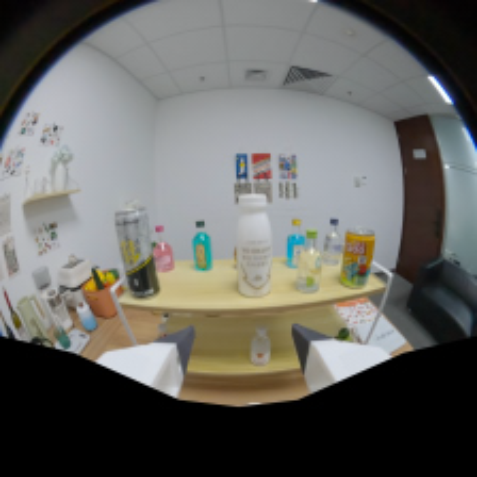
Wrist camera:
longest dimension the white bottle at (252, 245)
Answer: 14.8 cm
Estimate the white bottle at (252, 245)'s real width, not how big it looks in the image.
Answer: 4.7 cm
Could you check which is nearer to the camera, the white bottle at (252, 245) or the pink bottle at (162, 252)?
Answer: the white bottle
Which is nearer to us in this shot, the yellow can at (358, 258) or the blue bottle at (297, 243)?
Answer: the yellow can
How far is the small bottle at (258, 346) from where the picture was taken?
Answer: 29.7 cm
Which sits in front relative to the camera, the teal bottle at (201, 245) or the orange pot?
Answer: the teal bottle
